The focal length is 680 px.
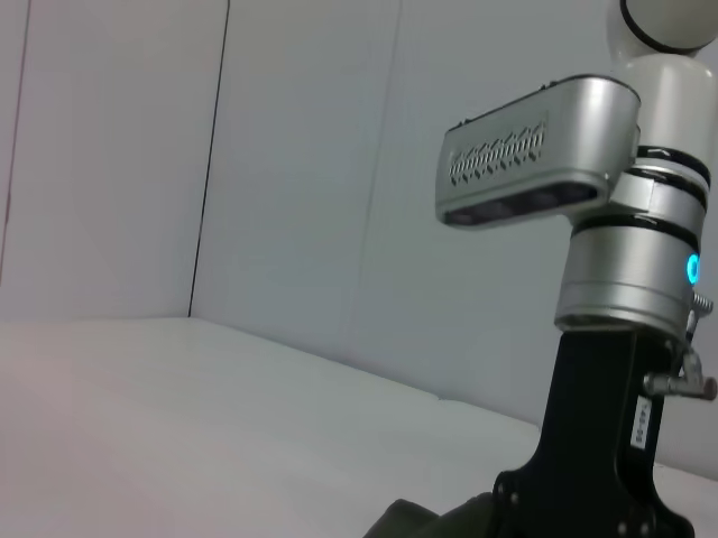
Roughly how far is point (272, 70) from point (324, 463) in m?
0.743

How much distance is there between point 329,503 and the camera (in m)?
0.567

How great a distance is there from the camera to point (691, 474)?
2.649 feet

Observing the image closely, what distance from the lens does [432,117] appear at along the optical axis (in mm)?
1001

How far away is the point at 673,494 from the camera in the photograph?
0.727 meters

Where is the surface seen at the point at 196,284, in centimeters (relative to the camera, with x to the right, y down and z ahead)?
(-28.8, 2.1, 127.3)

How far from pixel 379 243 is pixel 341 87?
0.259 metres

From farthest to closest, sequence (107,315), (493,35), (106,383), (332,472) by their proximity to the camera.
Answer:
(107,315)
(493,35)
(106,383)
(332,472)

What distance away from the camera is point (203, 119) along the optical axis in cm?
121.7

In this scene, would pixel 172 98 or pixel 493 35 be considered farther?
pixel 172 98

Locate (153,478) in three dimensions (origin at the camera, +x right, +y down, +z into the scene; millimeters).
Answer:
(-164, 170, 570)

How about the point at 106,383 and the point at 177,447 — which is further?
the point at 106,383

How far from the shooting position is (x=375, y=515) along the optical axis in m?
0.561

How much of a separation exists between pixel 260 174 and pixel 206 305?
0.266m

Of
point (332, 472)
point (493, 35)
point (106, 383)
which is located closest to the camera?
point (332, 472)

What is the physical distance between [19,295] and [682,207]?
0.959m

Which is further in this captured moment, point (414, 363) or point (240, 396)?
point (414, 363)

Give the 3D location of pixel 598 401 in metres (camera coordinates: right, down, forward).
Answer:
(0.111, 0.058, 0.309)

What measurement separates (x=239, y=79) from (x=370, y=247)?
0.403 metres

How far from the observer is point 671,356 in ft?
1.027

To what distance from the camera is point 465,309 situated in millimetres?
975

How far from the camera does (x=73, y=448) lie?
0.605 metres

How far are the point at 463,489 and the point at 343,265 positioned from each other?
50.9 centimetres
